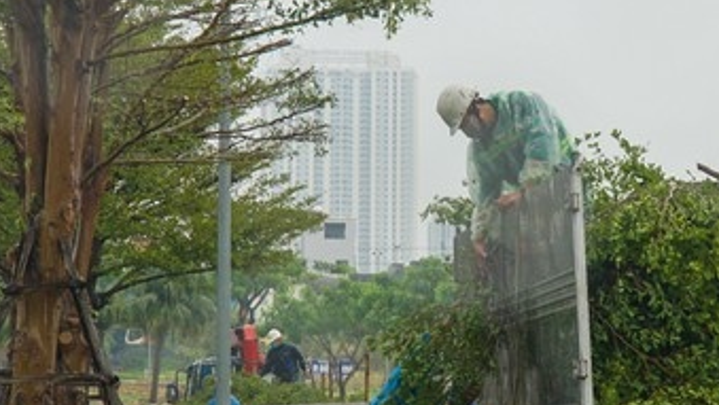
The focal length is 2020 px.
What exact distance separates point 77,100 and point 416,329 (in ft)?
22.0

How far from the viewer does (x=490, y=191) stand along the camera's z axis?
31.1 feet

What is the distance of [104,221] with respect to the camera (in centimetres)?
2735

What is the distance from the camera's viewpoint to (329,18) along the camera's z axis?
1655 cm

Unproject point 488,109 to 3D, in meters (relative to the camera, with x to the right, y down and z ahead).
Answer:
(0.60, -0.44, 9.45)

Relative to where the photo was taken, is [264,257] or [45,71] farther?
[264,257]

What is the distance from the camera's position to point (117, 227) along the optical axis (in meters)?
27.6

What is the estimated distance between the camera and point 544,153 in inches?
362

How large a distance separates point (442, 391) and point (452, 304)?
39 cm

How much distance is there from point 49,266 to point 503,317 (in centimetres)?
593

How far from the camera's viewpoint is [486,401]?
9.54 m

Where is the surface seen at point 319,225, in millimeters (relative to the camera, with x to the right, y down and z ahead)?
(-640, 372, 32116)

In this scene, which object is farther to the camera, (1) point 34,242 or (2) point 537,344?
(1) point 34,242

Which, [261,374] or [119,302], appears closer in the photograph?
[261,374]

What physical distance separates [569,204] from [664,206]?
0.61 m

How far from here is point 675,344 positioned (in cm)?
786

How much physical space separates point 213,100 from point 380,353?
13.2 metres

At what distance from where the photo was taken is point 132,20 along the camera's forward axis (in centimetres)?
2068

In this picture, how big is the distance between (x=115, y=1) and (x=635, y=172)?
8252 millimetres

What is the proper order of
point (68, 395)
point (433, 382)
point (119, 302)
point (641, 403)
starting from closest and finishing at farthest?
point (641, 403) → point (433, 382) → point (68, 395) → point (119, 302)

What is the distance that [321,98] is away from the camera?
22.6 metres

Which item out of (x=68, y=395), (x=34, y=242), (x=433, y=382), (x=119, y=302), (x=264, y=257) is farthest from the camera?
(x=119, y=302)

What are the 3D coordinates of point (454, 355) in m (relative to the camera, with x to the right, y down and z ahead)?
(0.42, 0.67, 8.84)
